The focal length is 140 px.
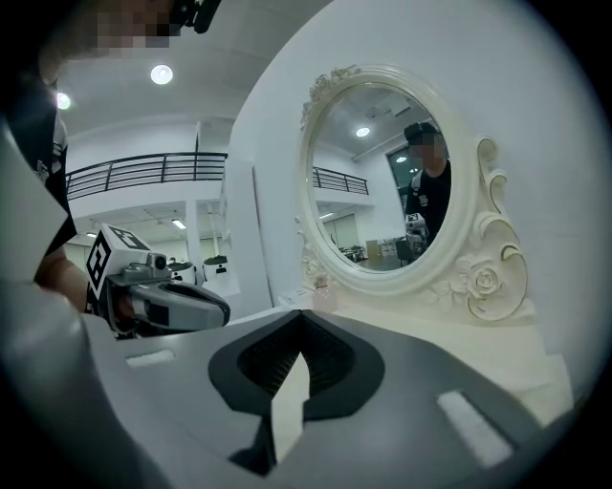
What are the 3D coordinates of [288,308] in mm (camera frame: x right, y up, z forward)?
(-59, -240, 496)

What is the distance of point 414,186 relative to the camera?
26.5 centimetres

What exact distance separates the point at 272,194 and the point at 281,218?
0.21 metres

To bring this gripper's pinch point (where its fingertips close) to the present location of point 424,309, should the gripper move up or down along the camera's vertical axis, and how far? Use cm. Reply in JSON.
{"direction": "down", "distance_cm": 9.2}

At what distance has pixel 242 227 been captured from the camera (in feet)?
3.70

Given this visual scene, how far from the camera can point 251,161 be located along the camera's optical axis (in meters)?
1.22

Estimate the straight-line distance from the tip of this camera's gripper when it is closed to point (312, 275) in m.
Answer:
0.44

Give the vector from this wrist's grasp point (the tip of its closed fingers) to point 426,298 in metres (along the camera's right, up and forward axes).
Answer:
(0.259, -0.064, 0.130)

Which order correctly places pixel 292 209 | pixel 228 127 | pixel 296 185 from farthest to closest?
pixel 228 127 > pixel 292 209 > pixel 296 185

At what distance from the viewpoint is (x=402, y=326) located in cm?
25.2

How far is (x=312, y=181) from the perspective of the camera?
1.784 ft

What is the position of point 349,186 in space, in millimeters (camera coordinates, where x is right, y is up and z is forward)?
(139, 172, 422)

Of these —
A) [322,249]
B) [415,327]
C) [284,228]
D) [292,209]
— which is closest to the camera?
[415,327]

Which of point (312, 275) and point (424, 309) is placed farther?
point (312, 275)

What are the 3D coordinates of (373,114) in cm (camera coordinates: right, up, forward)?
(18.7, 34.9, 29.5)

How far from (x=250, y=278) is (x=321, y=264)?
2.700 feet

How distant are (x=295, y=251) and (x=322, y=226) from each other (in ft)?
0.81

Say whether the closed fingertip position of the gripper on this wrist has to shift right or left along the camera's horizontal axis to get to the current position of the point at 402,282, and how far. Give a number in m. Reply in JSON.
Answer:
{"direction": "right", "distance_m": 0.222}

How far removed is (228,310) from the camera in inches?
5.04

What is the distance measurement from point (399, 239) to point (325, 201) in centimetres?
28.4

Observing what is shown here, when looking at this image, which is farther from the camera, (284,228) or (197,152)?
(197,152)

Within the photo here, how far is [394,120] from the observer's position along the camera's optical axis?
0.848ft

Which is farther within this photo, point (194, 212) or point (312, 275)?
point (194, 212)

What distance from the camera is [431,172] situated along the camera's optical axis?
224mm

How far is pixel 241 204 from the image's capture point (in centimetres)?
114.2

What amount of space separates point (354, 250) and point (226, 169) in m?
1.26

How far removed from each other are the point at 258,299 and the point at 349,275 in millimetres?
973
